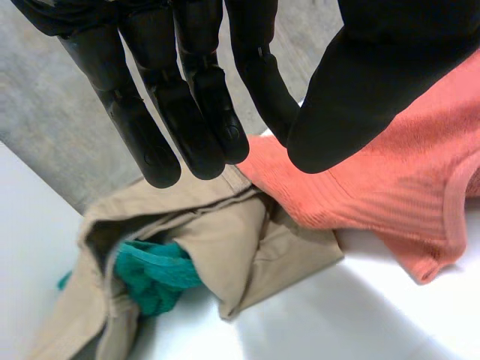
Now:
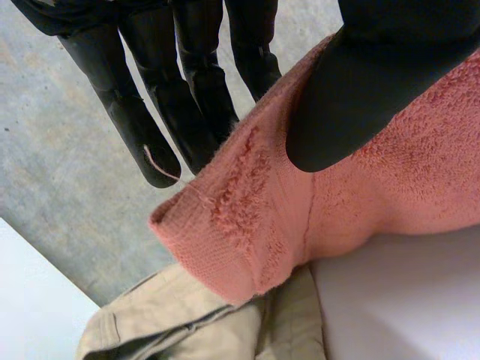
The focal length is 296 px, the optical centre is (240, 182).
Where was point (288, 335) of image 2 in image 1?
[292, 223]
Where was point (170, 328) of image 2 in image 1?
[176, 209]
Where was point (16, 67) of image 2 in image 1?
out of view
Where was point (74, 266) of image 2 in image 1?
[62, 181]
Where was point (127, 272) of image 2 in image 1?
[118, 191]
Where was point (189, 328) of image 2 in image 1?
[194, 212]
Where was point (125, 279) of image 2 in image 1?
hidden
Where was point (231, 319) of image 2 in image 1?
[236, 208]
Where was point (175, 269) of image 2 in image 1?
hidden
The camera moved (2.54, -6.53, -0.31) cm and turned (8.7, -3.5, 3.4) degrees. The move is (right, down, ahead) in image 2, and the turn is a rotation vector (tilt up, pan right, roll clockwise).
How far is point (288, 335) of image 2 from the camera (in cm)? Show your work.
Match in image 1: (292, 223)
Lens distortion: small
Corrected for the turn = (292, 223) rotated by (-8.7, 3.5, -3.4) degrees = (317, 267)
Disparity in y = 267 − 335 = -68 px
Pixels from centre = 267 − 182 = 85 px
Depth = (focal length × move down − pixels from centre × move ahead) ÷ disparity = (296 × (-6.53) − 85 × (-0.31)) ÷ (-68) = (-1932.88 − (-26.35)) ÷ (-68) = -1906.53 ÷ (-68) = 28.0 cm
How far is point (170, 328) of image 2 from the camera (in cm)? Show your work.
Match in image 1: (176, 209)
Lens distortion: small
Corrected for the turn = (176, 209) rotated by (-8.7, 3.5, -3.4) degrees = (196, 258)
Disparity in y = 258 − 328 = -70 px
Pixels from centre = 258 − 182 = 76 px
Depth = (focal length × move down − pixels from centre × move ahead) ÷ disparity = (296 × (-6.53) − 76 × (-0.31)) ÷ (-70) = (-1932.88 − (-23.56)) ÷ (-70) = -1909.32 ÷ (-70) = 27.3 cm
